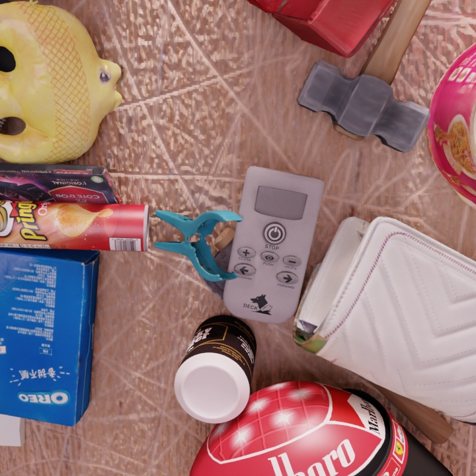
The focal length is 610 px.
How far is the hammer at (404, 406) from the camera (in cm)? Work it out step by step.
Edges: (212, 240), (440, 443)
True size across the line of sight ≈ 32.3 cm
Size in the image = √((440 − 212)² + (443 − 240)²) = 305 px
Depth = focal length × true size ÷ size in the image = 610 × 32.3 ÷ 305 = 64.6 cm
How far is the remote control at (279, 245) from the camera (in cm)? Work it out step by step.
Edges: (288, 172), (258, 321)
True size across the line of sight ≈ 14.7 cm
Size in the image = √((288 − 258)² + (321 − 172)²) = 152 px
Depth = focal length × true size ÷ size in the image = 610 × 14.7 ÷ 152 = 59.0 cm
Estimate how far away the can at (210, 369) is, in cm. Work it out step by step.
Edges: (215, 315), (215, 424)
True size across the line of sight ≈ 11.1 cm
Size in the image = 424 − 315 = 109 px
Depth = focal length × true size ÷ size in the image = 610 × 11.1 ÷ 109 = 62.1 cm
